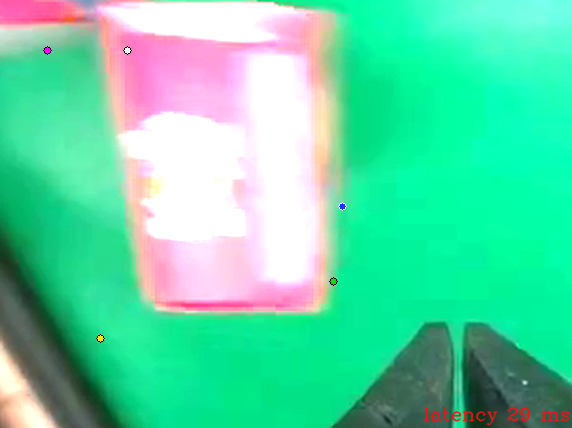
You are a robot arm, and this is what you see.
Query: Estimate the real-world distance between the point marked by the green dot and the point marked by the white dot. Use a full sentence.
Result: The vector from the point marked by the green dot to the point marked by the white dot has a length of 17.4 cm.
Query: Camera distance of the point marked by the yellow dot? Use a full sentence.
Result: From the lens, the point marked by the yellow dot is about 31.4 cm away.
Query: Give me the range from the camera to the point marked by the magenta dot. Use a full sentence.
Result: The distance from the camera to the point marked by the magenta dot is 26.7 cm.
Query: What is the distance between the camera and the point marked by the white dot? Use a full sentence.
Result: The camera is separated from the point marked by the white dot by 14.2 cm.
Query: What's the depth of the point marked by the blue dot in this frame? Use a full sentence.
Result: The point marked by the blue dot is at a depth of 27.9 cm.
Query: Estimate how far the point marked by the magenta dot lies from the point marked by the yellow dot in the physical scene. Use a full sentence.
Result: The vector from the point marked by the yellow dot to the point marked by the magenta dot has a length of 13.4 cm.
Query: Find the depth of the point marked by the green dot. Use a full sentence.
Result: The camera is separated from the point marked by the green dot by 29.2 cm.
